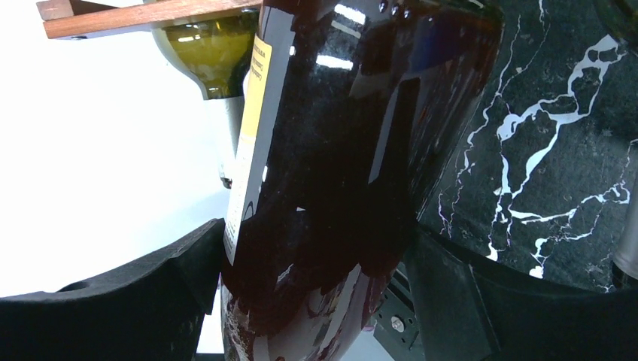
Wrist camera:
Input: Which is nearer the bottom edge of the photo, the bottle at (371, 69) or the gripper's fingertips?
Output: the gripper's fingertips
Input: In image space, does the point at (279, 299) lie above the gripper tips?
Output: no
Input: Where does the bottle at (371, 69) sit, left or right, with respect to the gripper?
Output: right
